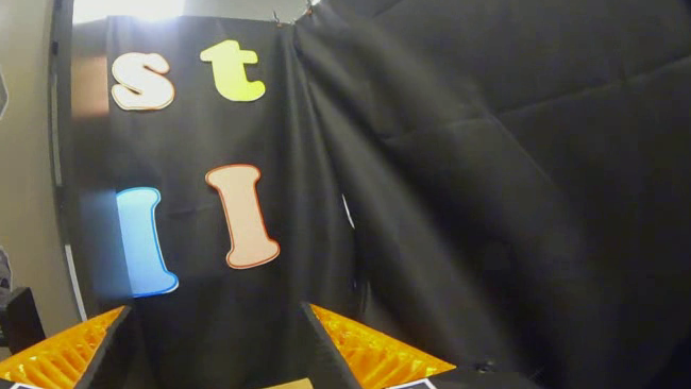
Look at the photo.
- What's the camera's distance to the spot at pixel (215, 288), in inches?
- Roughly 30.5 in
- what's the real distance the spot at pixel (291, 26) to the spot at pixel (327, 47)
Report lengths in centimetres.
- Roughly 28.5 cm
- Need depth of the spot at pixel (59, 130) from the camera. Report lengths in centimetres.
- Roughly 21.9 cm
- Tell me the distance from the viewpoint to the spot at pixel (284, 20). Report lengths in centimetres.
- Roughly 121.9 cm
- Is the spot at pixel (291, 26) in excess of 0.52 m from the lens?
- Yes
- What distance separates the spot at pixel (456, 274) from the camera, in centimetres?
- Roughly 74.9 cm
